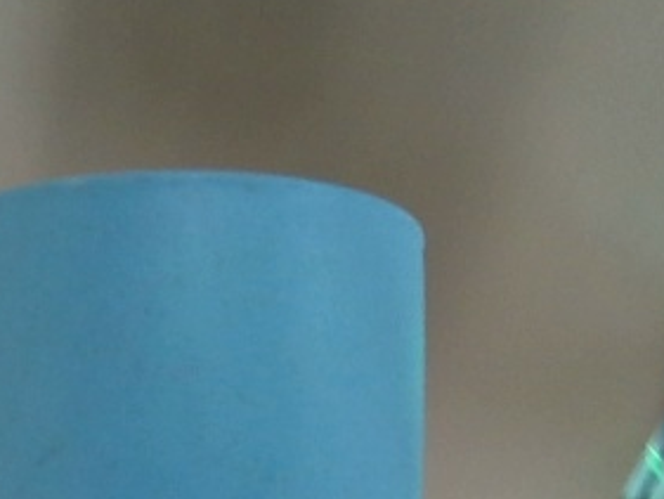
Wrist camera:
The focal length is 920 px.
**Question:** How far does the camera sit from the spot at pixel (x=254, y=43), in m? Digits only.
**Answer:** 0.420

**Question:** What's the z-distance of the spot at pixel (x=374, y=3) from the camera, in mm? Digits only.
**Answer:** 433

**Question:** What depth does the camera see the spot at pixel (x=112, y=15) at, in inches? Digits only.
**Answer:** 15.5

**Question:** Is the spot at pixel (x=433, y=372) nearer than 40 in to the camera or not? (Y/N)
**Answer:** Y.

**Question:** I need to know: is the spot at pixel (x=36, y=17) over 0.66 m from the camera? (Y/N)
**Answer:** N.

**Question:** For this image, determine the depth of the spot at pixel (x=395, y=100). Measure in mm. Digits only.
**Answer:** 455

